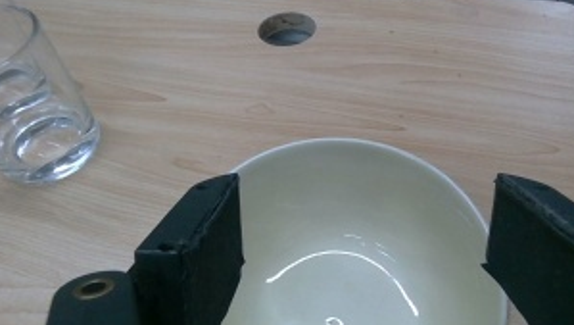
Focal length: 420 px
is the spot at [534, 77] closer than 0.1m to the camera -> no
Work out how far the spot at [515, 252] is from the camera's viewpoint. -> It's roughly 8.3cm from the lens.
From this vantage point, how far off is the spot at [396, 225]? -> 19.0cm, roughly.
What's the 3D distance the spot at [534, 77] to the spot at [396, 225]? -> About 18.8cm apart.
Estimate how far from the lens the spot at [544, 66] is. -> Its depth is about 29.7cm.
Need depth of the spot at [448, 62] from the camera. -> Approximately 31.2cm.
